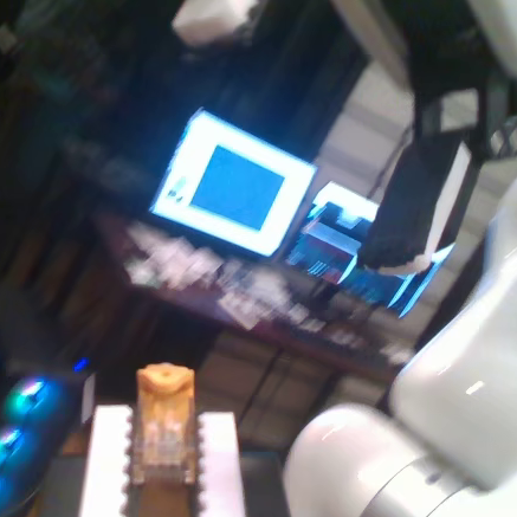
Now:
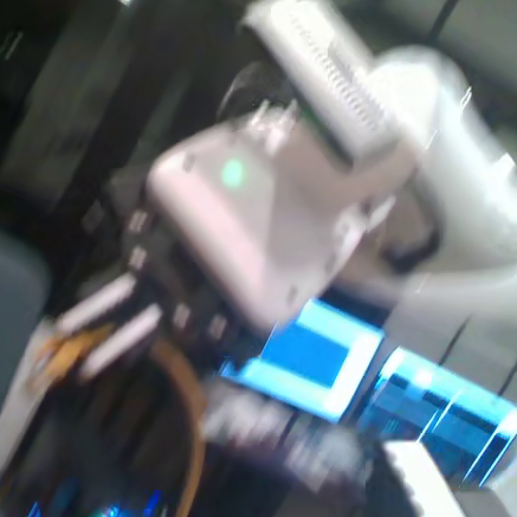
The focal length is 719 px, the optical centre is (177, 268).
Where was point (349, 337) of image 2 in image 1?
[283, 168]
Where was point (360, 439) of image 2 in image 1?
[288, 279]
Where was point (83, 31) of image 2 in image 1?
out of view
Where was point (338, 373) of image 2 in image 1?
[271, 210]
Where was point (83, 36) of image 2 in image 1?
out of view
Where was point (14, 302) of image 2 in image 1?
out of view
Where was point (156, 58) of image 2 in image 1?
out of view
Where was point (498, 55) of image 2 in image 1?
out of view
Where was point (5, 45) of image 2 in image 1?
out of view
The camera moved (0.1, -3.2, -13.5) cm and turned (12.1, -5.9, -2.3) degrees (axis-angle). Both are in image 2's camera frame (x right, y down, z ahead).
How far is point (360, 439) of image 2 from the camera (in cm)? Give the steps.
Match in image 1: (288, 279)
Lens distortion: small
With the camera's turn undone = (288, 279) rotated by (-12.1, 5.9, 2.3) degrees = (366, 442)
Disparity in x = 366 − 360 = 6 px, too small to triangulate
Depth by eye ≈ 260.8 cm
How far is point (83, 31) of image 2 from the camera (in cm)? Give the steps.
Match in image 1: out of view, so can't triangulate
Depth by eye ≈ 255.4 cm
